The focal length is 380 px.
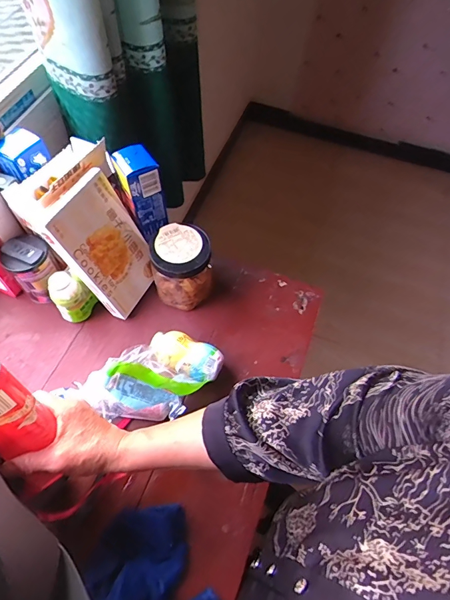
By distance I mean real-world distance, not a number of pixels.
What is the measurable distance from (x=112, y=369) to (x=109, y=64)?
0.47 meters

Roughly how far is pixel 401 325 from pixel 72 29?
5.920 ft

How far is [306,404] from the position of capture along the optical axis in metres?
0.36

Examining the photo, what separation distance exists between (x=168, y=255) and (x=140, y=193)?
0.10 meters

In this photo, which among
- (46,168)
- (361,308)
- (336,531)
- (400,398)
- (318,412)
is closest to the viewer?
(336,531)

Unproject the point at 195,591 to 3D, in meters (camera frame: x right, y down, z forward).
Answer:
(-0.035, 0.347, 0.451)

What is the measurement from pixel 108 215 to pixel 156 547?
423 mm

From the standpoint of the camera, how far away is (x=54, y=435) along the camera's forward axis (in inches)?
15.25

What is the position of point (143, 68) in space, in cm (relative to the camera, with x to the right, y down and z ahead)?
(-14.0, -39.9, 65.2)

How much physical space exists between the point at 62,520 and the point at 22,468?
0.335 feet

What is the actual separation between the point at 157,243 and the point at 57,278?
14.9 cm

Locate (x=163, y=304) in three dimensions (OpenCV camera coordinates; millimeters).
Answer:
(-102, 7, 631)

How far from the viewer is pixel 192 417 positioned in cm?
41.3

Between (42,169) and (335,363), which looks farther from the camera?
(335,363)

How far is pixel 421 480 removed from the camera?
9.45 inches

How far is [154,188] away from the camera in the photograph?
547 mm

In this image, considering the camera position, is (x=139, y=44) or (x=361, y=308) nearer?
(x=139, y=44)

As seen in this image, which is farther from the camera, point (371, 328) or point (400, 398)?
point (371, 328)

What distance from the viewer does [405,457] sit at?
10.45 inches

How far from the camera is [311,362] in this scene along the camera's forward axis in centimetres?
158.7

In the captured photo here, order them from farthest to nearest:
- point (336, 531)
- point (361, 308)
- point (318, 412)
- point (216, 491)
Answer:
point (361, 308)
point (216, 491)
point (318, 412)
point (336, 531)

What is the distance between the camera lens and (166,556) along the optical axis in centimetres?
43.6

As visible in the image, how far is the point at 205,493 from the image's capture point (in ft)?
1.61
